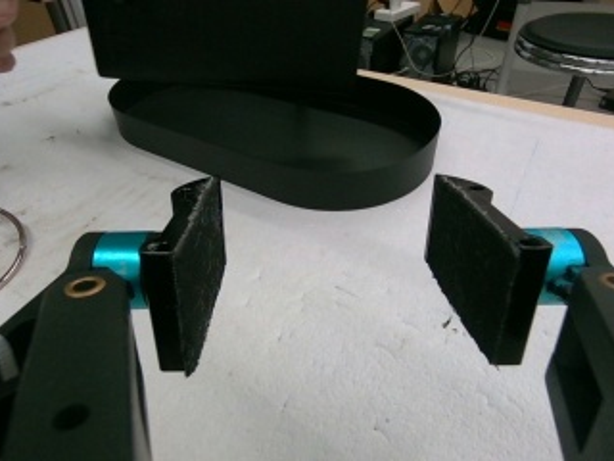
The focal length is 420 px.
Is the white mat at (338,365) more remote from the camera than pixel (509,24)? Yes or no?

no

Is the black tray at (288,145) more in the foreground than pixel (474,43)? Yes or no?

yes

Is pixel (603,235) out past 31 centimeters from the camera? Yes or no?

no

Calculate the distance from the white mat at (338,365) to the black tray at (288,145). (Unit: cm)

about 20.1 centimeters

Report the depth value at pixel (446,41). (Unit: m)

about 1.699 meters

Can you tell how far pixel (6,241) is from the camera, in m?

about 0.257 meters

